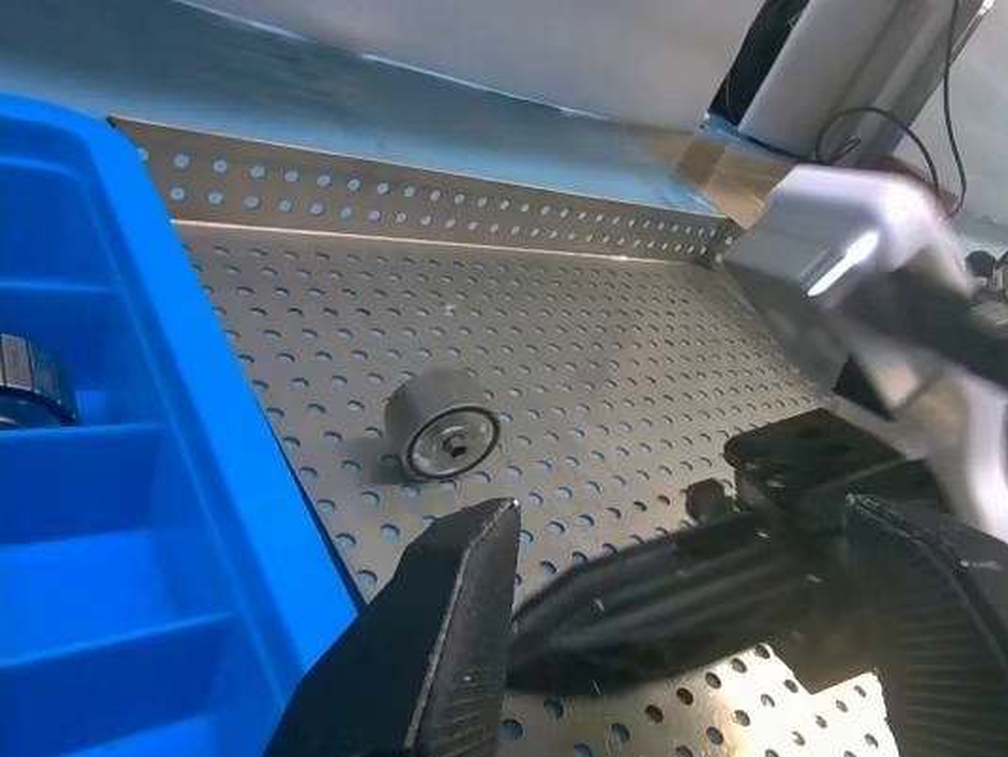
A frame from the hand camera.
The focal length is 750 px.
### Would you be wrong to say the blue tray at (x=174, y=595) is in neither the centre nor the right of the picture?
no

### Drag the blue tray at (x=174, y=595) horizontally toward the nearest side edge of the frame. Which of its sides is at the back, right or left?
right

